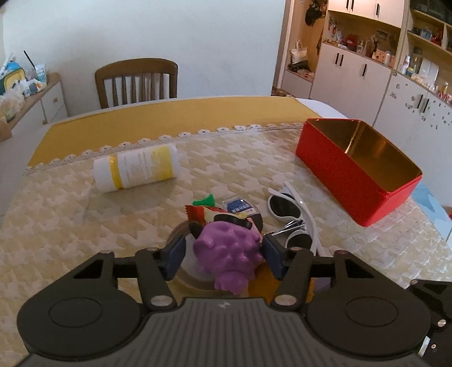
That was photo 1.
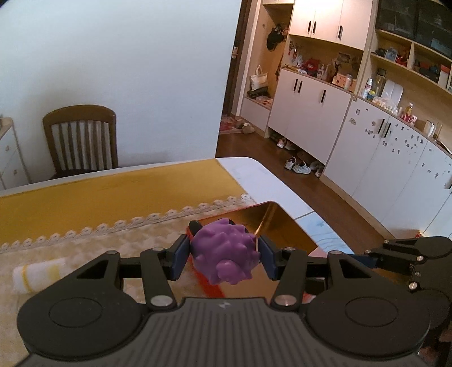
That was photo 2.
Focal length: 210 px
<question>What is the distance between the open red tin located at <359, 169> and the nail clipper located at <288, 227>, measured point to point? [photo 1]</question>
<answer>roughly 12.1cm</answer>
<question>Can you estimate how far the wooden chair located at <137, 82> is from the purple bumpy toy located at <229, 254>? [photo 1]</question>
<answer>roughly 110.3cm</answer>
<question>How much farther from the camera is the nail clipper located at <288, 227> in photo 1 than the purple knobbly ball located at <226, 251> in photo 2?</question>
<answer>8.7cm</answer>
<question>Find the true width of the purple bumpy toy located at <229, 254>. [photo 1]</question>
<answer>roughly 4.8cm</answer>
